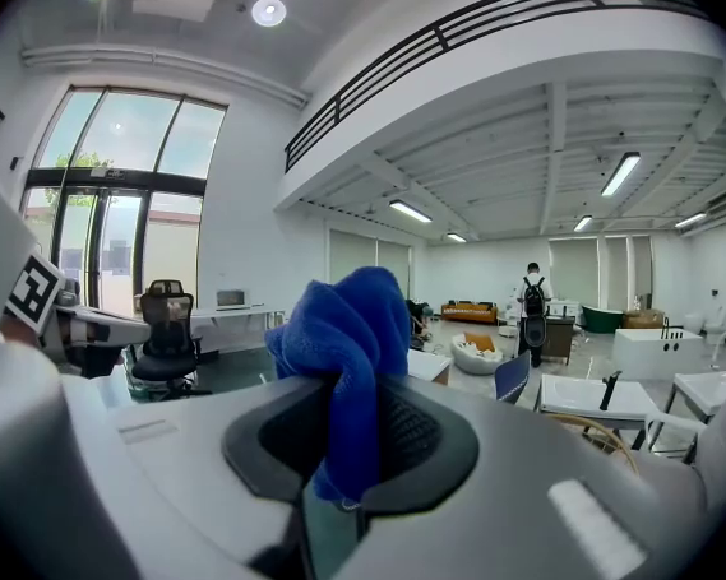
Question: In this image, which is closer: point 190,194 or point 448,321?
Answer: point 190,194

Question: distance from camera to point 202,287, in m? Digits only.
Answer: 2.31

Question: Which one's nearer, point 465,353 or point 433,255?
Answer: point 465,353

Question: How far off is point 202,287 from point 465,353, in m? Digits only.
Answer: 4.00

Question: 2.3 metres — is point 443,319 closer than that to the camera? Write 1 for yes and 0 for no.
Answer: 0

